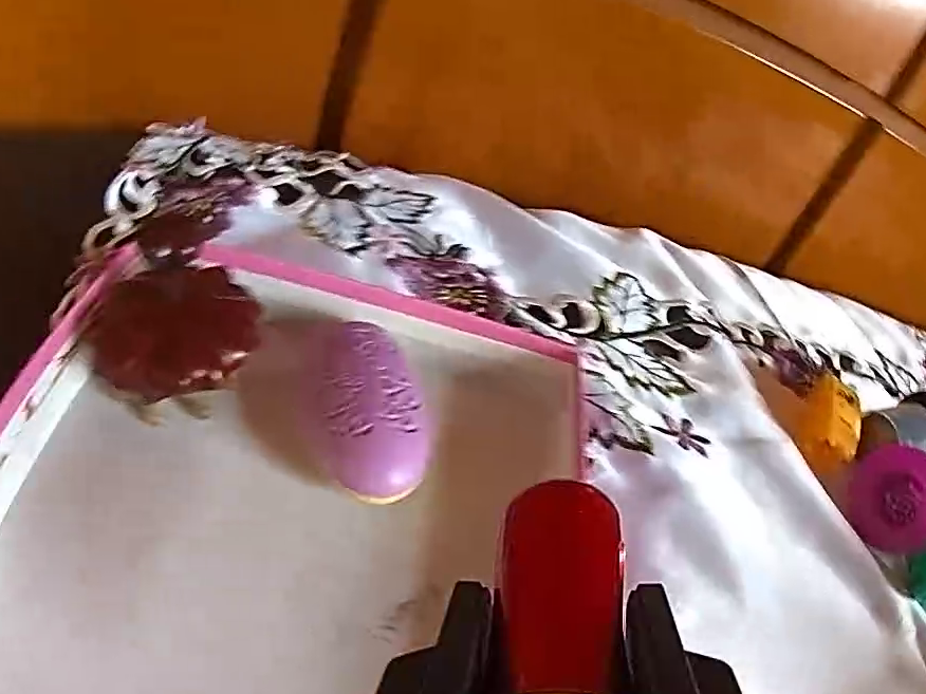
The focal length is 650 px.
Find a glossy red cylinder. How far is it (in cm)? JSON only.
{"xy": [560, 644], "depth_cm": 9.9}
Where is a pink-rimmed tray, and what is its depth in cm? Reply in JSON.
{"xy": [391, 301], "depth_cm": 24.1}
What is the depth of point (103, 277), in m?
0.188
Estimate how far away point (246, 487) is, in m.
0.194
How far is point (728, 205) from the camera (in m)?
0.480
